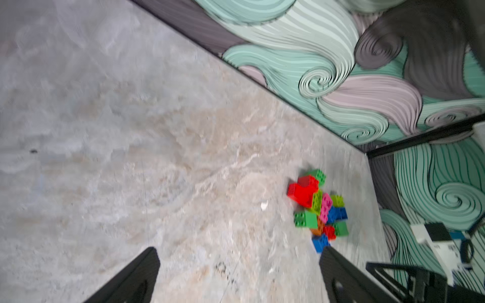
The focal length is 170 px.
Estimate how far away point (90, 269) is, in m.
0.199
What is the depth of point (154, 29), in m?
0.354
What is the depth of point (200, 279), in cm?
25.7
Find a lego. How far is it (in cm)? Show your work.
Pixel: (305, 219)
Opposite edges: (294, 219), (317, 219)
Apparent span = 317 - 294 = 23 px
True span ≈ 5.3 cm
Distance from the camera = focal length × true span / apparent span = 170 × 5.3 / 23 = 39.2 cm
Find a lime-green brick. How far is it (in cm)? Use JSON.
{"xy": [337, 199], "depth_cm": 49.9}
